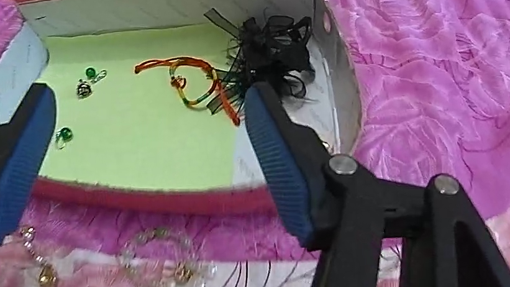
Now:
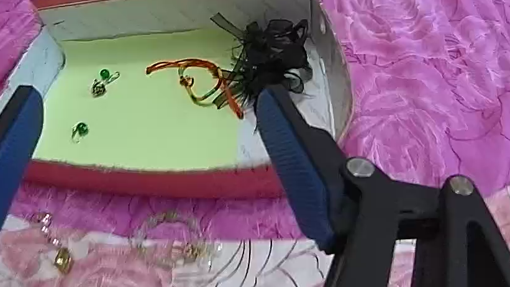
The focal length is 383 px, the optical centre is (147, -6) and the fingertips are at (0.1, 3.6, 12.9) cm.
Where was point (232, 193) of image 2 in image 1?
[228, 210]
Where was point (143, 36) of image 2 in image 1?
[132, 32]
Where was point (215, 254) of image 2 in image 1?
[209, 277]
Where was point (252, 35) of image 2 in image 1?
[250, 33]
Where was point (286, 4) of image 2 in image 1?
out of view
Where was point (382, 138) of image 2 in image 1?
[391, 149]
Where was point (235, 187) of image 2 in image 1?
[231, 204]
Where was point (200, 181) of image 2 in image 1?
[193, 201]
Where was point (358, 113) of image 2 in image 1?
[365, 122]
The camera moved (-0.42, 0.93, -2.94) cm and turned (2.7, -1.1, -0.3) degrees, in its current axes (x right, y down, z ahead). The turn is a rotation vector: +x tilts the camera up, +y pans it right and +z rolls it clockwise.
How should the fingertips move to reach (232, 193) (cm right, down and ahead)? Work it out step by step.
Same point in image 1: (228, 210)
Lens distortion: too large to triangulate
Depth ≈ 22.0 cm
Right of the camera ≈ 5.5 cm
Down from the camera ≈ 12.9 cm
From the fingertips = (right, down, depth) - fingertips = (5.5, 12.9, 22.0) - (0.1, 3.6, 12.9) = (5.4, 9.3, 9.1) cm
Is that point where the fingertips would close? no
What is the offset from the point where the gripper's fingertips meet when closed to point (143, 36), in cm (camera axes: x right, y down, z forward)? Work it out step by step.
Same point in image 1: (132, 32)
Lens distortion: small
With the camera's turn undone = (132, 32) rotated by (-2.7, 1.1, 0.3) degrees = (139, 50)
Parallax in y = 50 - 36 = 14 px
Pixels from centre = 50 - (-6) = 56 px
Depth = (focal length * move down - pixels from centre * move ahead) / parallax = (383 * 0.93 - 56 * (-2.94)) / 14 = (356.19 - (-164.64)) / 14 = 520.83 / 14 = 37.2 cm
Right of the camera = (x - centre x) * depth / focal length = (143 - 147) * 37.2 / 383 = -0.4 cm
Down from the camera = (y - centre y) * depth / focal length = (36 - (-6)) * 37.2 / 383 = 4.1 cm
From the fingertips = (right, down, depth) - fingertips = (-0.4, 4.1, 37.2) - (0.1, 3.6, 12.9) = (-0.5, 0.5, 24.3) cm
Is that point where the fingertips would close? no
